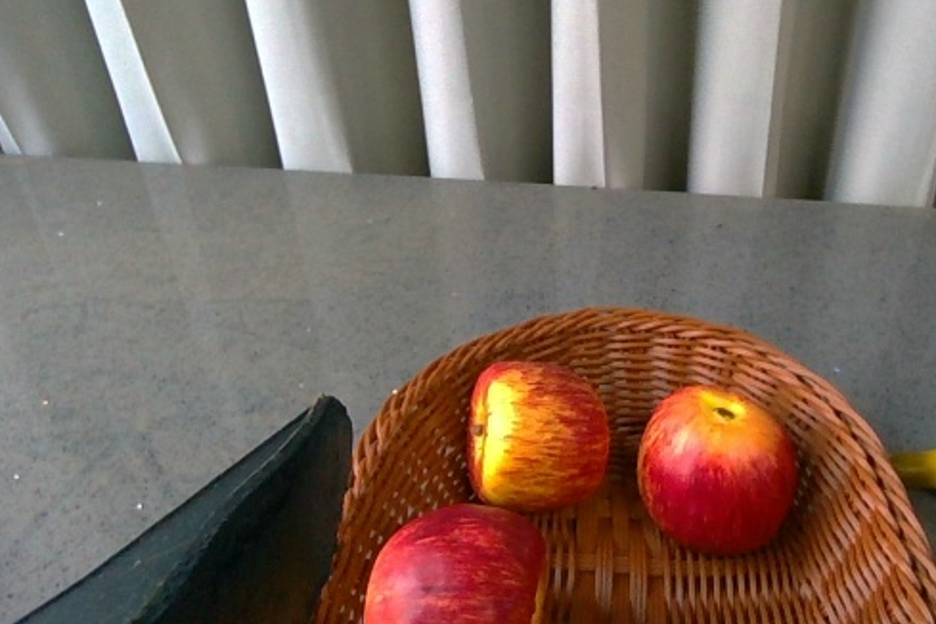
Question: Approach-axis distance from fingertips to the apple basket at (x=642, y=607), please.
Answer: Approximately 13 cm.

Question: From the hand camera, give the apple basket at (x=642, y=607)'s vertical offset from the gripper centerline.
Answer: Down 22 cm.

